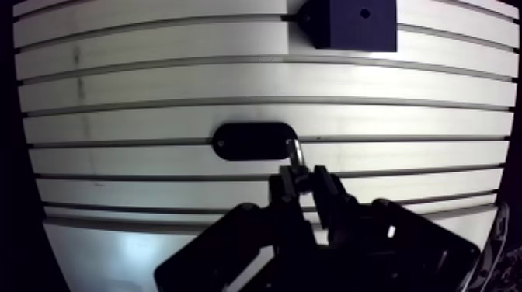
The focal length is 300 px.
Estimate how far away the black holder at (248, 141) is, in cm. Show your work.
True size ≈ 4.5 cm
Edge pixels: (254, 123), (254, 160)
Size in pixels = 160 − 123 = 37 px
Distance from the camera = focal length × true size ÷ size in pixels = 300 × 4.5 ÷ 37 = 36.5 cm
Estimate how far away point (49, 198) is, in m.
0.400
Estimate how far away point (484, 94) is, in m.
0.346
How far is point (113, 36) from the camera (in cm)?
32.9
